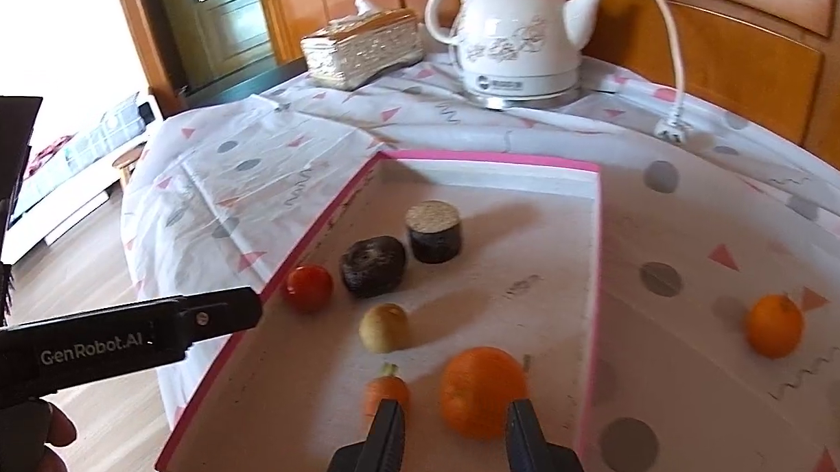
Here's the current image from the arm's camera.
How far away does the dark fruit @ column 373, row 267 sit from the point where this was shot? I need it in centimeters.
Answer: 24.6cm or so.
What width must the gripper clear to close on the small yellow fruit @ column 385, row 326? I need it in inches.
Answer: Just about 1.1in.
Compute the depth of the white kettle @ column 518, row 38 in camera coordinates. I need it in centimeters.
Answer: The depth is 38.7cm.
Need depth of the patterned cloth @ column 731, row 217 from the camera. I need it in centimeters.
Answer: Roughly 28.3cm.
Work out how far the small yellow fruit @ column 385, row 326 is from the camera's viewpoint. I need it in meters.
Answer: Estimated at 0.217m.
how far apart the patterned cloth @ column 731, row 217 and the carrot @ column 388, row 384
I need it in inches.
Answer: My estimate is 11.4in.
